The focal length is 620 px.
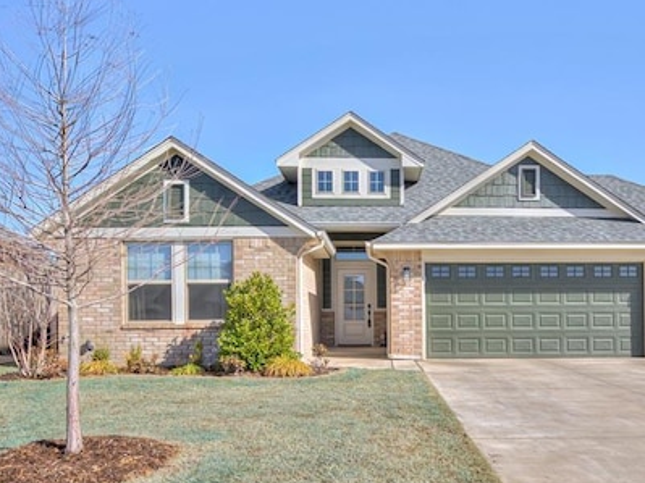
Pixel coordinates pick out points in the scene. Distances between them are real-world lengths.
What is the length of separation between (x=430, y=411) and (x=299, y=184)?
11.1 metres

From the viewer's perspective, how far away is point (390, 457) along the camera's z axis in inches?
232

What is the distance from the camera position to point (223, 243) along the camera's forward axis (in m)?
13.9

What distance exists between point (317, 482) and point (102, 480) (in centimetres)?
180

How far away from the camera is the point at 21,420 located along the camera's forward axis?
8.11m

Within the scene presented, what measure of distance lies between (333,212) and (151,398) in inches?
361

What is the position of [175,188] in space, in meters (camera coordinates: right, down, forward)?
(-3.17, -1.15, 14.04)

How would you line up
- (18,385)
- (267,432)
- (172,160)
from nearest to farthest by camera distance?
(267,432) < (18,385) < (172,160)

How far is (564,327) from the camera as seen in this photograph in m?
14.9

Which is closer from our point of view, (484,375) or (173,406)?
(173,406)

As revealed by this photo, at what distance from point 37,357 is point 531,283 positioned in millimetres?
11014

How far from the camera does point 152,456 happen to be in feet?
19.6

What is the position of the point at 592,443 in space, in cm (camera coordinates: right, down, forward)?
(293, 220, 646)

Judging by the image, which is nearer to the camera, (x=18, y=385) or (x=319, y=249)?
(x=18, y=385)

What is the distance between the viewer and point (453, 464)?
565 cm

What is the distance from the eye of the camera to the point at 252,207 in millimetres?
13918

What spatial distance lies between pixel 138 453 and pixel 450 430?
3356 millimetres

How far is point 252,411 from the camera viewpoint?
27.8ft

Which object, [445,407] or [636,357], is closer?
[445,407]

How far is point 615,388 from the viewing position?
10.2 metres

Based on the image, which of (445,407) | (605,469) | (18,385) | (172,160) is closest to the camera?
(605,469)

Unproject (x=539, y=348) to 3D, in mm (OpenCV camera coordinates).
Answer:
(5329, 2626, 14846)

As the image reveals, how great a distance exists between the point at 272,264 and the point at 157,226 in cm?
259
